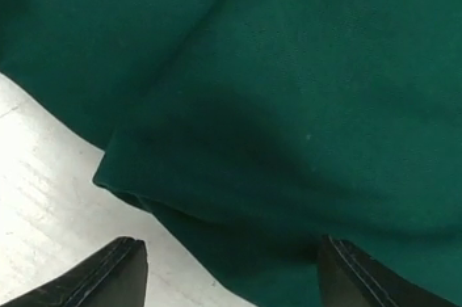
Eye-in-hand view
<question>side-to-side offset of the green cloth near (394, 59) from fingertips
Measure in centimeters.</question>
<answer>Right 5.4 centimeters</answer>
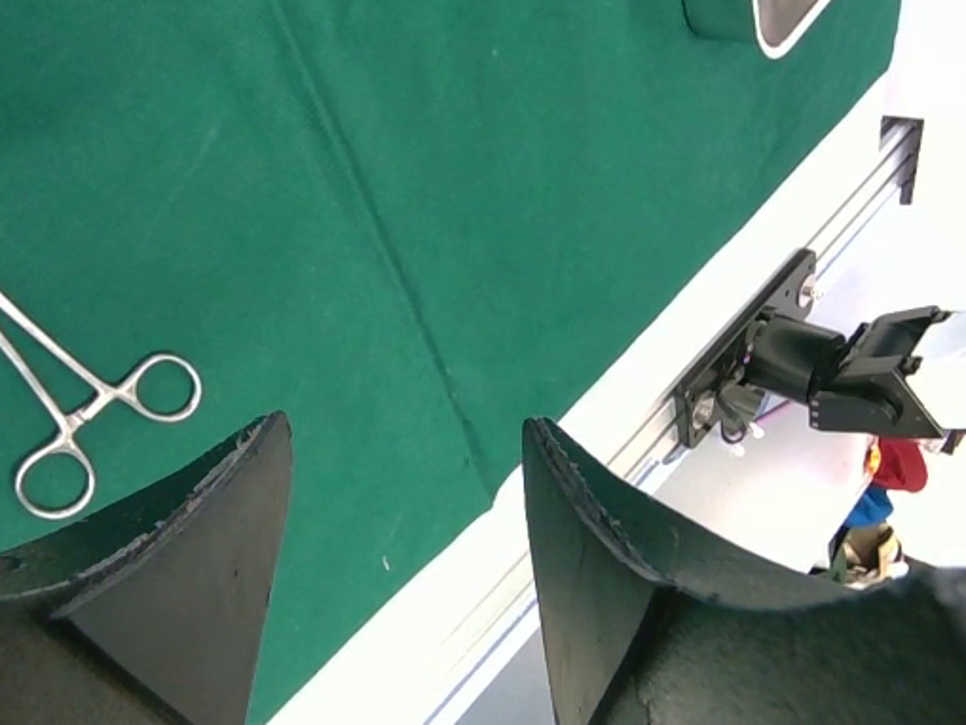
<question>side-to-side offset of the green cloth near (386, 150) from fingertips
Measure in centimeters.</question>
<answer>Left 1.7 centimeters</answer>
